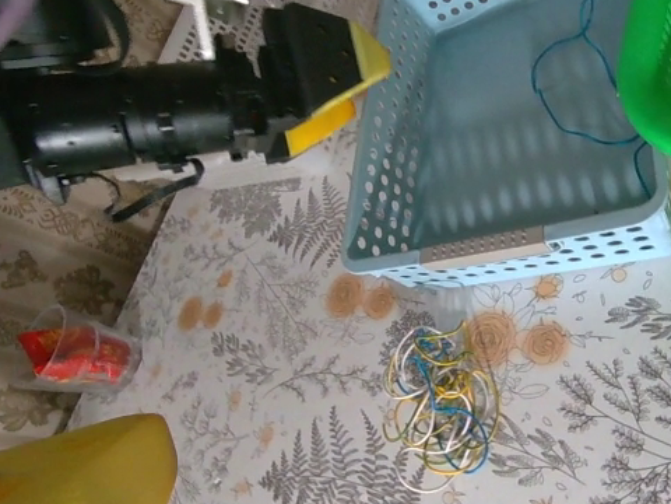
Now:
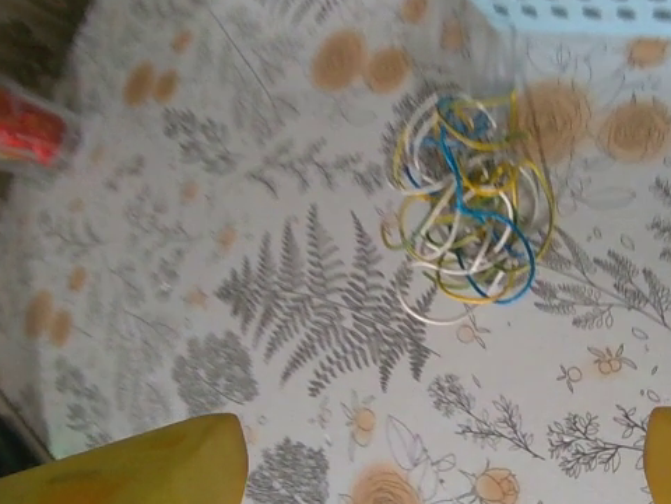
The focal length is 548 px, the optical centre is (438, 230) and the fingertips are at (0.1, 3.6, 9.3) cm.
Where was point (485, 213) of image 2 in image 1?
[452, 409]
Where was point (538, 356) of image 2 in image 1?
out of view
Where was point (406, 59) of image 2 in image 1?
[392, 295]
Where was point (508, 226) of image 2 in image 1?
[468, 416]
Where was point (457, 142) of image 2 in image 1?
[429, 362]
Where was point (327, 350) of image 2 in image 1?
out of view
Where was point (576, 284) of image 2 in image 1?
[518, 454]
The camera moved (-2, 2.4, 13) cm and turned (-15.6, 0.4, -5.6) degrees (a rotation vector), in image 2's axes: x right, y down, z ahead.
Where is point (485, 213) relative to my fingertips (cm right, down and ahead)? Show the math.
Same point in image 1: (452, 409)
Lens distortion: small
With the camera's turn undone = (452, 409) rotated by (15.6, -0.4, 5.6) degrees = (438, 254)
Disparity in x = 438 - 485 = -47 px
Pixels from centre = 438 - 438 = 0 px
Depth = (focal length × move right - pixels from centre × move ahead) / disparity = (548 × (-2) - 0 × 13) / (-47) = (-1096 - 0) / (-47) = -1096 / (-47) = 23.3 cm
Right of the camera = (x - centre x) × depth / focal length = (485 - 438) × 23.3 / 548 = 2.0 cm
Down from the camera = (y - centre y) × depth / focal length = (213 - 230) × 23.3 / 548 = -0.7 cm
From the fingertips = (right, down, depth) - fingertips = (2.0, -0.7, 23.3) - (0.1, 3.6, 9.3) = (1.9, -4.3, 14.0) cm
If I closed now, would that point be between the fingertips? no
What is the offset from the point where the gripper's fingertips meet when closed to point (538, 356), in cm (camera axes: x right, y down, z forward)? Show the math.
Same point in image 1: out of view, so can't triangulate
Estimated depth ≈ 23.0 cm
Right of the camera = (x - centre x) × depth / focal length = (538 - 438) × 23.0 / 548 = 4.2 cm
Down from the camera = (y - centre y) × depth / focal length = (356 - 230) × 23.0 / 548 = 5.3 cm
From the fingertips = (right, down, depth) - fingertips = (4.2, 5.3, 23.0) - (0.1, 3.6, 9.3) = (4.1, 1.7, 13.7) cm
If I closed now, would that point be between the fingertips? no
